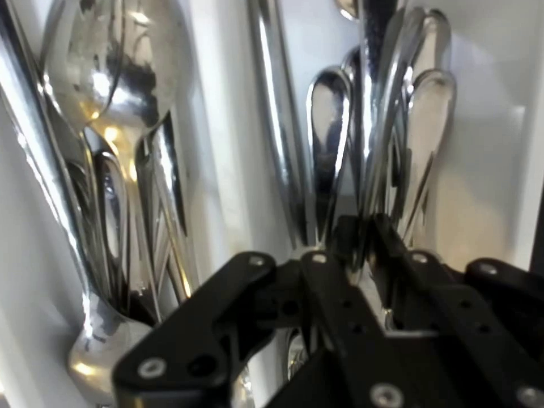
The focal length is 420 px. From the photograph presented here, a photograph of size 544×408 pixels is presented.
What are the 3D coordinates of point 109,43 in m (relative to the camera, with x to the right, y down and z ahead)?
(-0.056, -0.055, 0.146)

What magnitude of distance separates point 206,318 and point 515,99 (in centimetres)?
11.5

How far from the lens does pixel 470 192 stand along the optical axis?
159 millimetres

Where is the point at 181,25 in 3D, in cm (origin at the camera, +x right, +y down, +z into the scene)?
(-3.2, -6.3, 14.8)

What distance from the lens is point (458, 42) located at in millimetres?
149

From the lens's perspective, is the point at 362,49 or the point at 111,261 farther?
the point at 111,261

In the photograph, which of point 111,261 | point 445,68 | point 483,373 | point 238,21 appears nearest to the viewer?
point 483,373

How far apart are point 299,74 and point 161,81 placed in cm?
5.0

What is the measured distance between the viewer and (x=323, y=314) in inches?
3.76

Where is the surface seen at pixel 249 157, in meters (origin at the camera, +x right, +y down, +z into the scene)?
(-0.008, -0.016, 0.140)

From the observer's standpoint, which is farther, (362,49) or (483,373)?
(362,49)

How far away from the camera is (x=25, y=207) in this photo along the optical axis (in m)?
0.17

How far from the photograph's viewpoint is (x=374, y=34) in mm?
144

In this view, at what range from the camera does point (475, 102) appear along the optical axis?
0.15 metres

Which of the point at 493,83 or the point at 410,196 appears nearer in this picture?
the point at 493,83

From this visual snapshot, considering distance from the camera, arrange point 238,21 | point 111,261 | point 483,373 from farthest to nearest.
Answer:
point 111,261 > point 238,21 > point 483,373

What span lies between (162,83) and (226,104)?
0.133ft

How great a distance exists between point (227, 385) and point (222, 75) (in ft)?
0.27

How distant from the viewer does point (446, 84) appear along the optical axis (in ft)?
0.50

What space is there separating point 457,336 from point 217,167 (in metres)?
0.08

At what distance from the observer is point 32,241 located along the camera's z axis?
0.17m

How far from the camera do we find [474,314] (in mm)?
92
